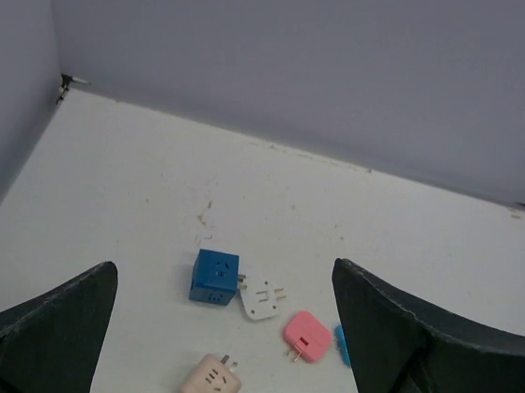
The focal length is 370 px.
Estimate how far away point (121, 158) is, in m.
0.65
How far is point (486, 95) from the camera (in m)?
0.69
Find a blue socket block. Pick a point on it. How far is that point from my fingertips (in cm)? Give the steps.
Where the fingertips would meet: pixel (226, 264), depth ≈ 14.8 cm
Blue socket block: pixel (214, 285), depth ≈ 49.9 cm
Ahead = object depth - fingertip depth = 49.9 - 14.8 = 35.1 cm
Right of the fingertips ≈ -3.5 cm
Down from the fingertips ≈ 8.7 cm
Total distance = √(ahead² + right² + down²) = √(35.1² + (-3.5)² + 8.7²) = 36.3 cm
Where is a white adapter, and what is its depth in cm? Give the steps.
Position in the image: (260, 294)
Opposite edges: (258, 277), (268, 317)
Apparent size = √((268 - 258)² + (317 - 277)²) = 41 px
True size ≈ 6.3 cm
Distance from the camera = focal length · true size / apparent size = 370 · 6.3 / 41 = 56.9 cm
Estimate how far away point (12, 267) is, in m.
0.49
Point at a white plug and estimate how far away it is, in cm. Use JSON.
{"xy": [209, 388], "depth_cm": 42.4}
